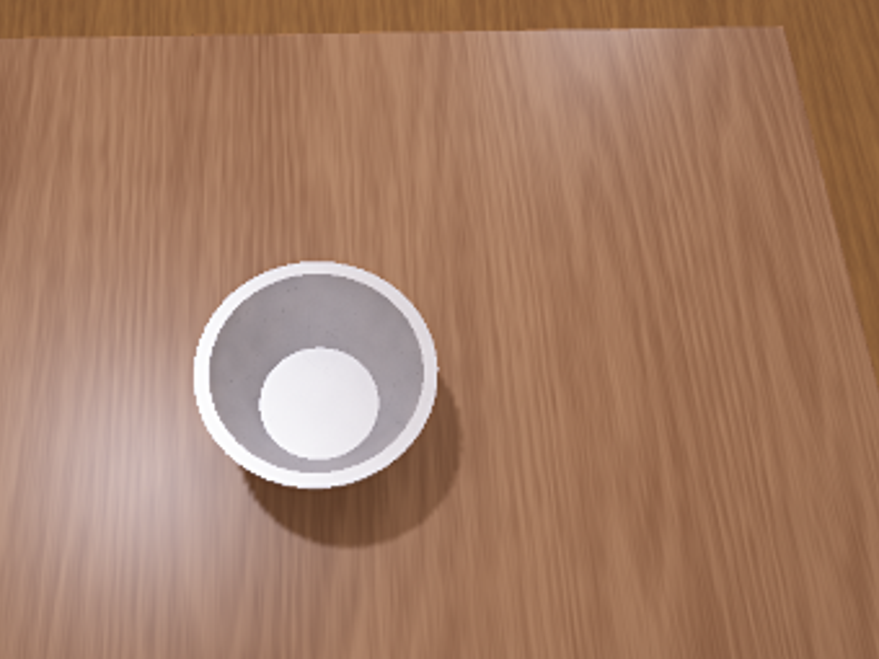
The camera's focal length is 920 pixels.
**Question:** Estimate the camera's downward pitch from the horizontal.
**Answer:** About 65°.

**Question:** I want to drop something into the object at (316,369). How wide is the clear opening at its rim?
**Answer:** About 0.07 metres.

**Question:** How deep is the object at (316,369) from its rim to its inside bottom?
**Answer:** About 0.03 metres.

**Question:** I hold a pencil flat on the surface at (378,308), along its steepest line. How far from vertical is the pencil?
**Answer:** About 18°.

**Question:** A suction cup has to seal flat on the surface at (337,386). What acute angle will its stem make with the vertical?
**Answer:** About 0°.

